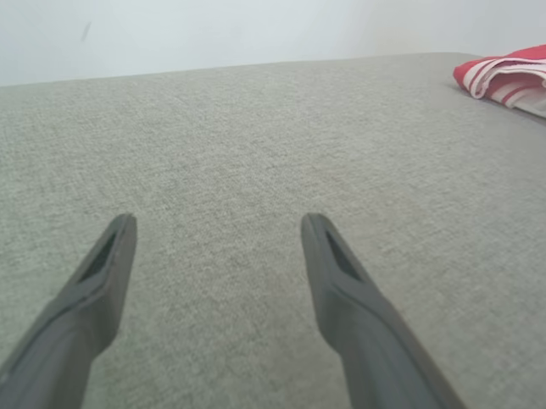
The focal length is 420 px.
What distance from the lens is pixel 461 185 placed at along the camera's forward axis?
0.622 ft

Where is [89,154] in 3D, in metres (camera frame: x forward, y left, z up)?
(0.165, 0.078, 0.021)

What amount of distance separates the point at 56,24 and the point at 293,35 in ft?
1.00

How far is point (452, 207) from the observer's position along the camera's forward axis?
17.3 centimetres

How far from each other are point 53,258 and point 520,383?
0.439 ft

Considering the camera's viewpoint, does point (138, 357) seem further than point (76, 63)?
No

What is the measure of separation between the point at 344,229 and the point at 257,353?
2.42 inches

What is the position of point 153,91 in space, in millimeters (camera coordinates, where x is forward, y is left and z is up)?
(236, 71, 68)

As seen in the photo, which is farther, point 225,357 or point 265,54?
point 265,54

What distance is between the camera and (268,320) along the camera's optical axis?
0.11 m

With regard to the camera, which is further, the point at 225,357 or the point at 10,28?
the point at 10,28

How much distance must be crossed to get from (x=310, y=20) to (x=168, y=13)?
20.8cm

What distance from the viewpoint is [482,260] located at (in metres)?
0.15

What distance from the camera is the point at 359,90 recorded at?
0.909 ft

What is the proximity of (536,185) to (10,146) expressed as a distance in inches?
9.35

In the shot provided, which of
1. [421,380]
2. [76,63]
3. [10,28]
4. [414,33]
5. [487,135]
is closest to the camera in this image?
[421,380]

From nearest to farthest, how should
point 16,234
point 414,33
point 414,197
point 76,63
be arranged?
point 16,234 < point 414,197 < point 76,63 < point 414,33

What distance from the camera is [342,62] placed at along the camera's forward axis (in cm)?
32.8

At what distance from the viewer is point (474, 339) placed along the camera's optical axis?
12.1 centimetres

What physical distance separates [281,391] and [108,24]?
1.399 feet

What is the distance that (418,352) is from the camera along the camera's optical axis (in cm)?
7.1

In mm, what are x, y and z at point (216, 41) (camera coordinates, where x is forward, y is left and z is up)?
(496, 69, 200)

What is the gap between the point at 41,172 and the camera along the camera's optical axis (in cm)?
14.9
